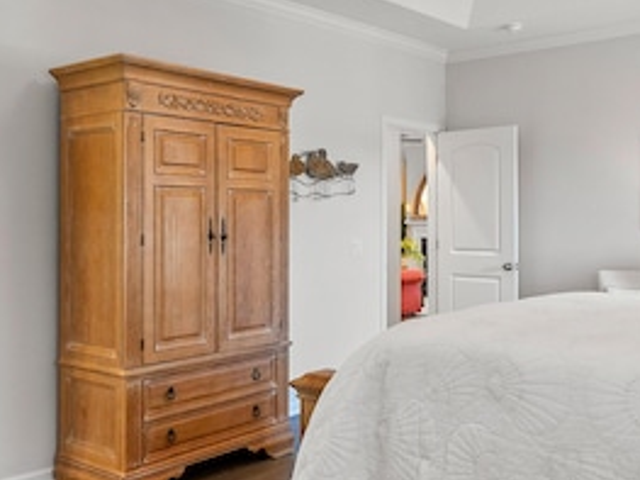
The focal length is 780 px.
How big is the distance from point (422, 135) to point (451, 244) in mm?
903

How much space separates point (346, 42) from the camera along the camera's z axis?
5.38 m

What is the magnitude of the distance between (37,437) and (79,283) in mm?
758

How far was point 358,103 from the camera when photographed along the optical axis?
5482 mm

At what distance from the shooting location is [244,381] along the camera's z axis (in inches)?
160

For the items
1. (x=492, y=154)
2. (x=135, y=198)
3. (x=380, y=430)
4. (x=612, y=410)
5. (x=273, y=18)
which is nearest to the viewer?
(x=612, y=410)

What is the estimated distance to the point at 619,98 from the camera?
5335 millimetres

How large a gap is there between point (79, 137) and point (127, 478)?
1554 mm

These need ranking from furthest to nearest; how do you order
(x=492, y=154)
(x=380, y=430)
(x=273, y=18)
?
(x=492, y=154), (x=273, y=18), (x=380, y=430)

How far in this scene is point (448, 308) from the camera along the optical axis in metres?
6.06

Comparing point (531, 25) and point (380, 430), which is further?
point (531, 25)

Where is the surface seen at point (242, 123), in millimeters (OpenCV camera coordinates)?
(-376, -589, 4009)

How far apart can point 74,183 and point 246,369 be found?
48.4 inches

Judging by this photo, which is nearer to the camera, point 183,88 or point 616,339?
point 616,339

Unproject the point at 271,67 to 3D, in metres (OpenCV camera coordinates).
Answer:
(-0.28, -1.07, 4.90)

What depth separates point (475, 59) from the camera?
6127mm

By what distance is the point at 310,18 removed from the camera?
16.6ft

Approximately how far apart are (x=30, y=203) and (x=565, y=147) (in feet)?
12.1

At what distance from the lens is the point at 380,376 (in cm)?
213

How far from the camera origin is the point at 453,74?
6.27 meters

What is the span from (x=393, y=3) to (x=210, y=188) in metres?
1.81

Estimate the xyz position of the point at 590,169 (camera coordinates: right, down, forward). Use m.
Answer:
(1.97, -0.51, 5.50)
